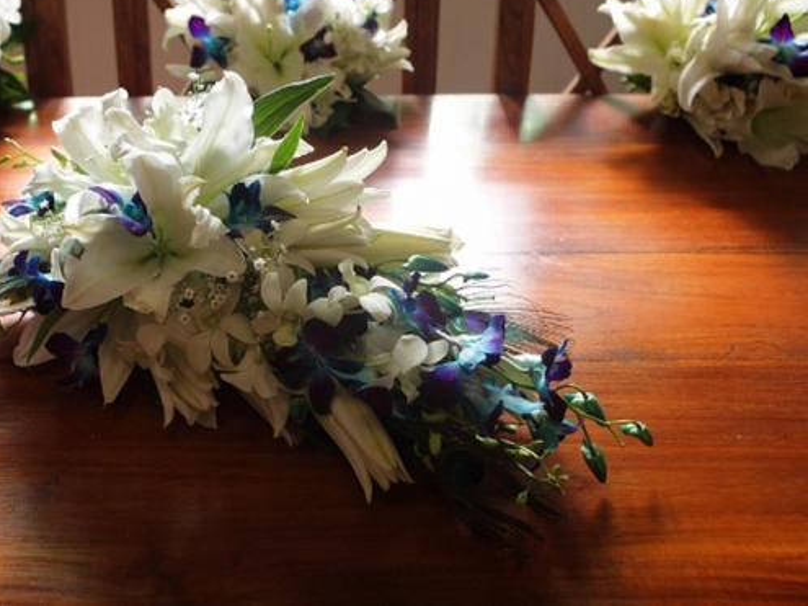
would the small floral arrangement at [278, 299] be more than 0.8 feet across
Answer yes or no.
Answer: Yes
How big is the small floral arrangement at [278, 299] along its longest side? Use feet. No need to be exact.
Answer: 2 feet
